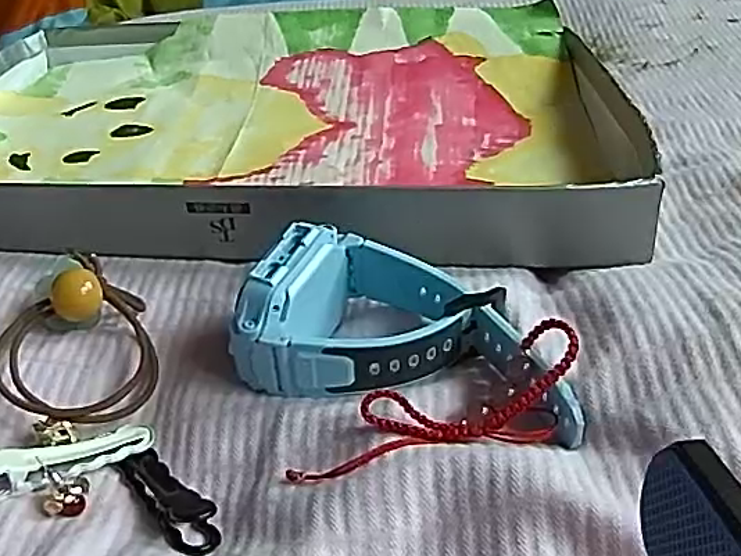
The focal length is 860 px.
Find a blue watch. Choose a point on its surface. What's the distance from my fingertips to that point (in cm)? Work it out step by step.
Where the fingertips would meet: at (277, 439), depth ≈ 12.9 cm
Blue watch: at (285, 348), depth ≈ 24.0 cm
Forward = object depth − fingertip depth = 24.0 − 12.9 = 11.1 cm
Right of the fingertips ≈ 0.3 cm
Down from the fingertips ≈ 0.4 cm
Straight-line distance = √(forward² + right² + down²) = √(11.1² + 0.3² + 0.4²) = 11.1 cm
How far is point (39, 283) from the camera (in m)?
0.31
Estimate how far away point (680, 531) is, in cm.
9.5
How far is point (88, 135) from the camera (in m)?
0.46
